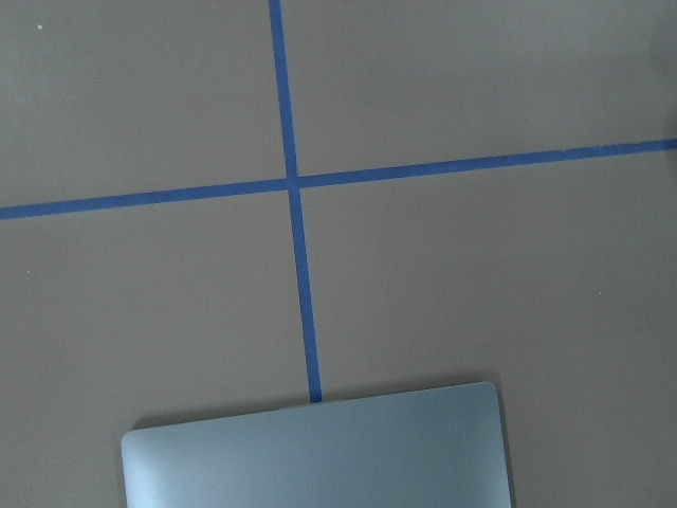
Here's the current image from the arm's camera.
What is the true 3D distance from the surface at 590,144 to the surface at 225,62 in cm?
32.1
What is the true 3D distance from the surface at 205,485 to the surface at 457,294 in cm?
25.6
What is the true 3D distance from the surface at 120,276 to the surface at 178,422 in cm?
12.9
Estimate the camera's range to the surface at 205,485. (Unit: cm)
39.0
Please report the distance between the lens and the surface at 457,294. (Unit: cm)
41.6
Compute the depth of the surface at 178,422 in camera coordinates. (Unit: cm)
40.1
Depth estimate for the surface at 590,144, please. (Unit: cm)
42.5
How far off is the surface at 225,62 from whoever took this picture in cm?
41.3
